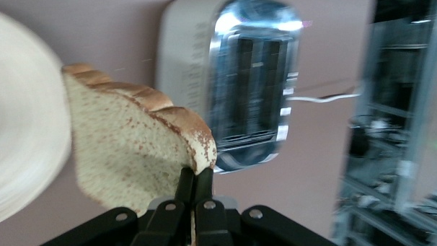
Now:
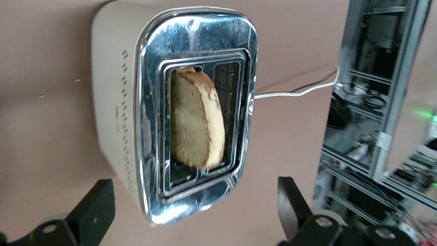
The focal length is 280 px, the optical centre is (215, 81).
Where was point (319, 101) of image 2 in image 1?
[341, 112]
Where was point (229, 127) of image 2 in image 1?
[271, 99]
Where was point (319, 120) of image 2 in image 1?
[342, 133]
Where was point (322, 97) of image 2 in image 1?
[344, 108]
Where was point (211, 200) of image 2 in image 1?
[256, 162]
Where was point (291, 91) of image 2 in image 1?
[317, 98]
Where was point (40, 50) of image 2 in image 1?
[122, 32]
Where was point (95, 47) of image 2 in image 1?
[165, 32]
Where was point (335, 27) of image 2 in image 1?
[357, 44]
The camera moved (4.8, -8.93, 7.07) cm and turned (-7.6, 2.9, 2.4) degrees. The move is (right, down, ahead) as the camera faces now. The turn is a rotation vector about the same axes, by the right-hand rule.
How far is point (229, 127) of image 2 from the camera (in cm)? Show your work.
Same point in image 1: (271, 99)
Lens distortion: small
Without the rotation = (271, 99) rotated by (7.6, -2.9, -2.4) degrees = (256, 60)
Disparity in y = 60 - 127 = -67 px
Pixels from centre = 60 - 81 = -21 px
Depth = (focal length · move down - pixels from centre · move ahead) / disparity = (280 · (-8.93) - (-21) · 7.07) / (-67) = (-2500.4 - (-148.47)) / (-67) = -2351.93 / (-67) = 35.1 cm
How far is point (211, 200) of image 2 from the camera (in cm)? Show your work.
Same point in image 1: (256, 162)
Lens distortion: small
Without the rotation = (256, 162) rotated by (7.6, -2.9, -2.4) degrees = (243, 121)
Disparity in y = 121 - 200 = -79 px
Pixels from centre = 121 - 81 = 40 px
Depth = (focal length · move down - pixels from centre · move ahead) / disparity = (280 · (-8.93) - 40 · 7.07) / (-79) = (-2500.4 - 282.8) / (-79) = -2783.2 / (-79) = 35.2 cm
